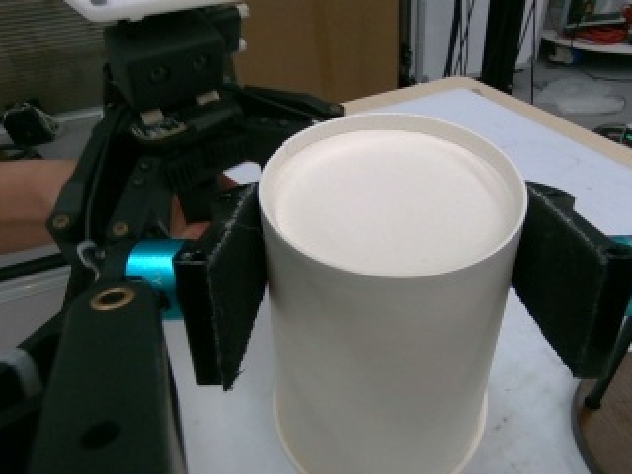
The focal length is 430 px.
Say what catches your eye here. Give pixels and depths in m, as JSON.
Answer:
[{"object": "cup", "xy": [386, 297], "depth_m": 0.077}]

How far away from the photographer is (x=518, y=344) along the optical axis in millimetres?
273

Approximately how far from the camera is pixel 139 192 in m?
0.164

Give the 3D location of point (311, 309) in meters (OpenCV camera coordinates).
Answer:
(-0.001, 0.015, 0.088)

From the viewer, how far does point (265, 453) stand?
242 millimetres

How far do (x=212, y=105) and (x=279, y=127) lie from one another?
0.031 metres

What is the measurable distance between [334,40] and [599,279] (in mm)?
1924

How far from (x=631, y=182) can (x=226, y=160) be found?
0.403 m

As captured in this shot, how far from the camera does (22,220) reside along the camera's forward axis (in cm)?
28.8

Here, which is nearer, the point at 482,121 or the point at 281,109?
the point at 281,109

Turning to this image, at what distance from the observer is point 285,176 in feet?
0.325

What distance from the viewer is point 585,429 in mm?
215

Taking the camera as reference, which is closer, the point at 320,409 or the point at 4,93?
the point at 320,409

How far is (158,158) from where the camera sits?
0.179 meters

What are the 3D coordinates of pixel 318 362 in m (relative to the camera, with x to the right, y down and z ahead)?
(0.001, 0.028, 0.095)

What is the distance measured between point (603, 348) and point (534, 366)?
21.1 cm

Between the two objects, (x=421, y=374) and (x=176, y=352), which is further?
(x=176, y=352)

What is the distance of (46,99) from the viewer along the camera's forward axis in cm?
215.4
